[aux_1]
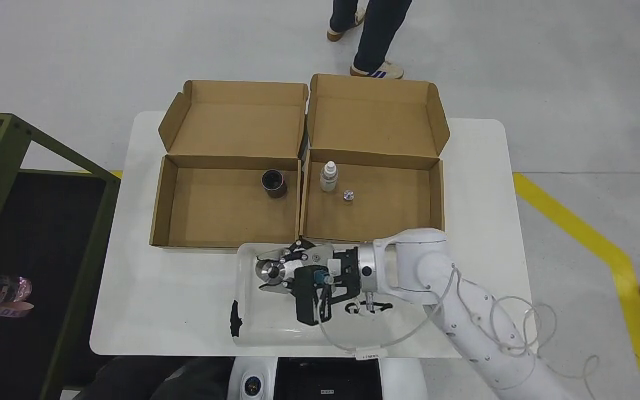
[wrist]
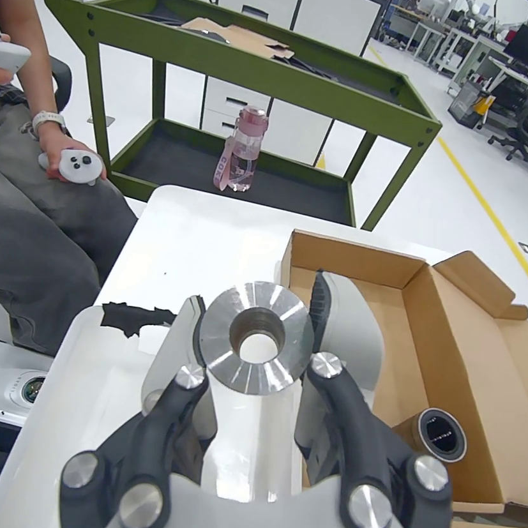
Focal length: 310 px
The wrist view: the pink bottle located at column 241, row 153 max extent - 8.9 inches
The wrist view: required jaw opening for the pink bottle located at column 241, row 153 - 3.9 inches
